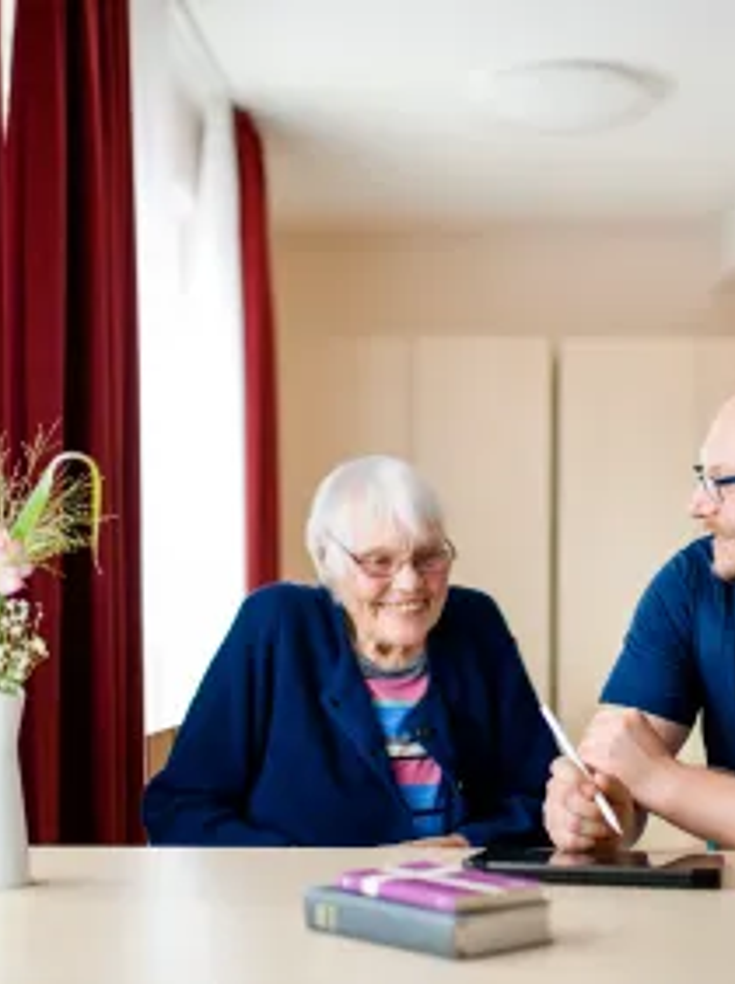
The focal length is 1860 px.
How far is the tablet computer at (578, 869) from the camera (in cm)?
203.7
